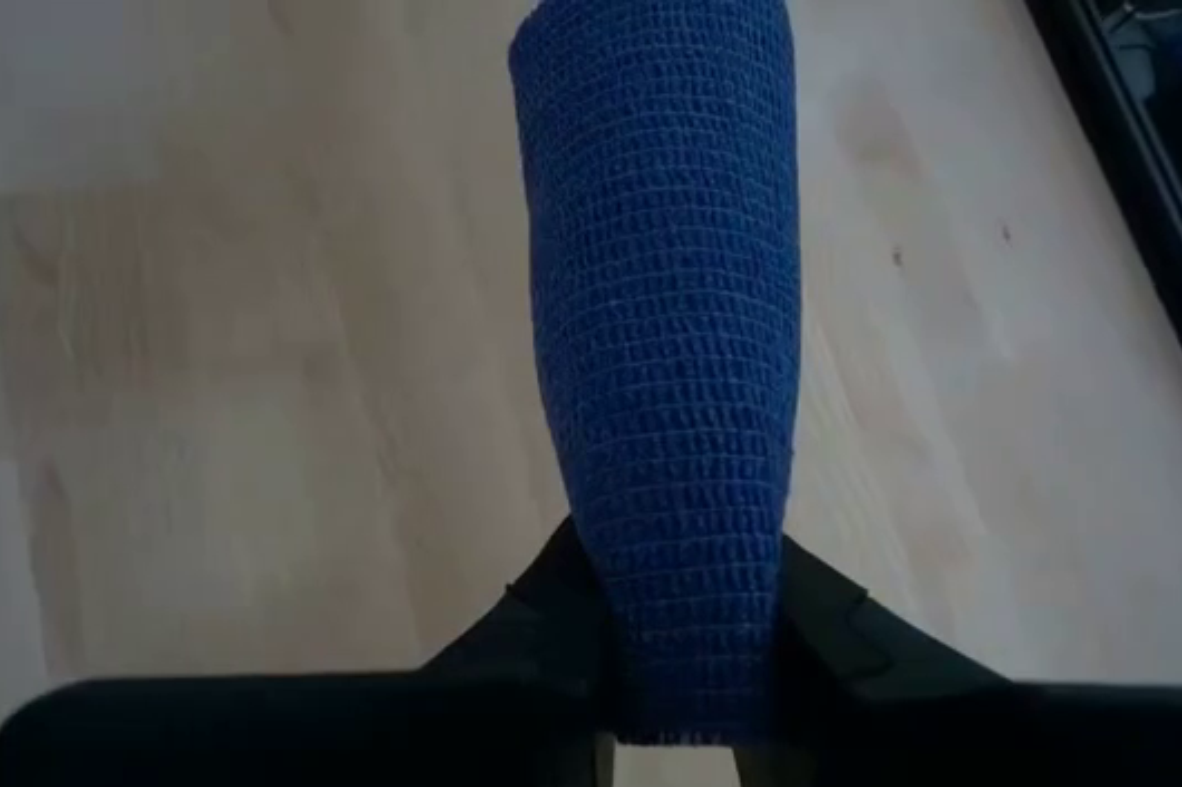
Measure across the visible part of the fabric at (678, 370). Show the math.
Physical span ≈ 3.0 cm
Endpoints: (537, 375), (796, 367)
Span in pixels = √((796 - 537)² + (375 - 367)²) = 259 px
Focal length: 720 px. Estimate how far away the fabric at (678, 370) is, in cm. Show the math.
Distance from the camera = focal length · physical span / span in pixels = 720 · 3.0 / 259 = 8.3 cm
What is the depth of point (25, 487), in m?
0.18
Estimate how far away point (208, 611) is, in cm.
18.7
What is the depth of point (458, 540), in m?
0.21
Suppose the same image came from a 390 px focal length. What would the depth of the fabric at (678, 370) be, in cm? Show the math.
Distance from the camera = focal length · physical span / span in pixels = 390 · 3.0 / 259 = 4.5 cm
